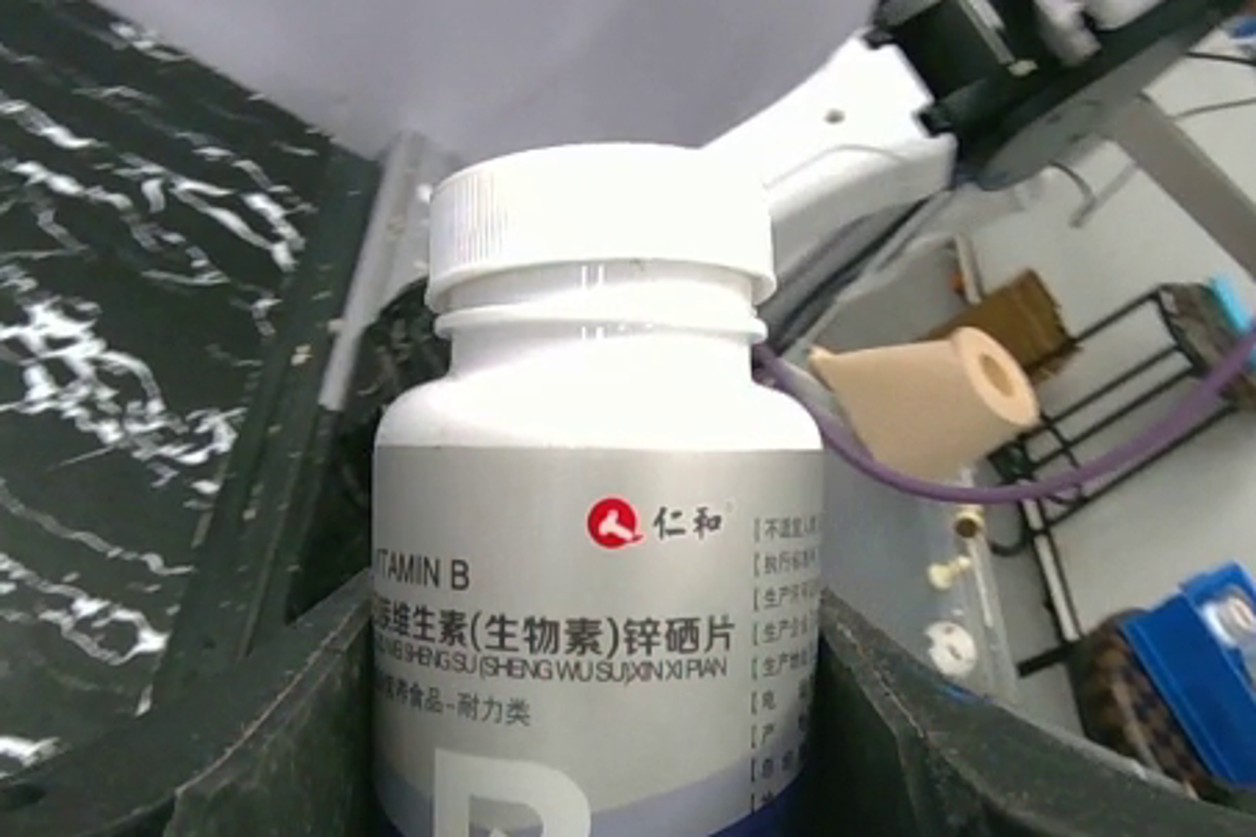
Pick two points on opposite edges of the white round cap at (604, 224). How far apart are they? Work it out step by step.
Real size ≈ 3.6 cm
Endpoints: (432, 229), (770, 220)
Size in the image = √((770 - 432)² + (229 - 220)²) = 338 px
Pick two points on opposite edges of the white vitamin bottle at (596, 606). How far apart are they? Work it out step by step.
Real size ≈ 4.6 cm
Endpoints: (374, 601), (815, 612)
Size in the image = √((815 - 374)² + (612 - 601)²) = 441 px
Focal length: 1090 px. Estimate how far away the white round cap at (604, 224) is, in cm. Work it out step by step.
Depth = focal length × real size / size in the image = 1090 × 3.6 / 338 = 11.6 cm
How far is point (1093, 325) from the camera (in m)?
2.713
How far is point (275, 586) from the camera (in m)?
0.507
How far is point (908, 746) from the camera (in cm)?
9.1
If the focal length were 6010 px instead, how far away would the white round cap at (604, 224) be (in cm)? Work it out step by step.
Depth = focal length × real size / size in the image = 6010 × 3.6 / 338 = 64.0 cm
